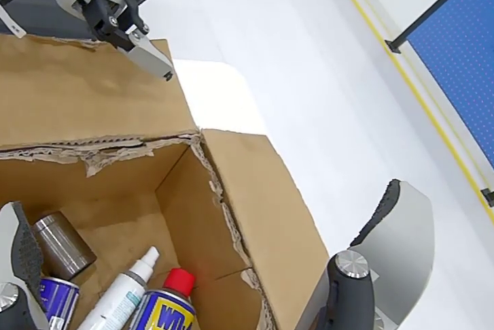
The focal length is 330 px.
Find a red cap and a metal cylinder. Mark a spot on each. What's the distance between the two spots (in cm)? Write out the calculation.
Red cap: at (179, 279), depth ≈ 38.9 cm
Metal cylinder: at (66, 252), depth ≈ 35.5 cm
Difference in the image plane ≈ 12.4 cm
Depth difference = 38.9 - 35.5 = 3.4 cm
Straight-line distance = sqrt(difference in the image plane^2 + depth difference^2) = sqrt(12.4^2 + 3.4^2) = 12.9 cm
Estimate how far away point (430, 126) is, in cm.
231.1
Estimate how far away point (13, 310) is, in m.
0.078
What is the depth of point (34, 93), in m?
0.298
